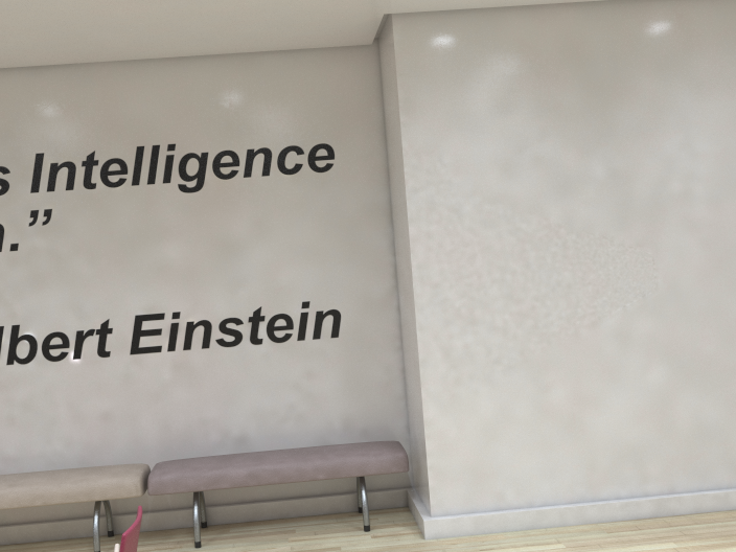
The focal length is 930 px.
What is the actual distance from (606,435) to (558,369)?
557mm

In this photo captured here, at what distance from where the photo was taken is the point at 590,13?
20.7ft

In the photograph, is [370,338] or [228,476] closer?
[228,476]

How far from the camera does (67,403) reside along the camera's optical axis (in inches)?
270

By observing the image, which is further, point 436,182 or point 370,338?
point 370,338

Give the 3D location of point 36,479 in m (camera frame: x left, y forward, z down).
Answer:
(2.30, 6.39, 1.41)

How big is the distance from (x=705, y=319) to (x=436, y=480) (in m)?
2.14

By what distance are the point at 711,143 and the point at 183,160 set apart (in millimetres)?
3772

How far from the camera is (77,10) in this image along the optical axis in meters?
5.46

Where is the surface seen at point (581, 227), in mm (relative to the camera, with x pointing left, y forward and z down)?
(-1449, 6328, -330)

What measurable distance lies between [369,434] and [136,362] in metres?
1.84

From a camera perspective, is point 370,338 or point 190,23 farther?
point 370,338

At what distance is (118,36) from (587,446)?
13.7ft

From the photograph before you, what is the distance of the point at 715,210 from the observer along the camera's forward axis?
641cm

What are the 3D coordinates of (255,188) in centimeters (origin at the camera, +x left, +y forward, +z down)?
(85, 697, -66)

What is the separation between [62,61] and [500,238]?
3410mm

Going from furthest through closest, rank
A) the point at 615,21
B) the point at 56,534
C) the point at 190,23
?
the point at 56,534 → the point at 615,21 → the point at 190,23

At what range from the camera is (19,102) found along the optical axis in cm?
680

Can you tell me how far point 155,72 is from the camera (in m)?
6.89

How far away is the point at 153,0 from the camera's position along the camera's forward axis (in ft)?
17.7

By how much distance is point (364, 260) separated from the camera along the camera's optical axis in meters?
7.05

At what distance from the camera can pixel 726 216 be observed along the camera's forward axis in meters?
6.42

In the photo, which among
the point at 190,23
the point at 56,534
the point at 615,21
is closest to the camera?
the point at 190,23
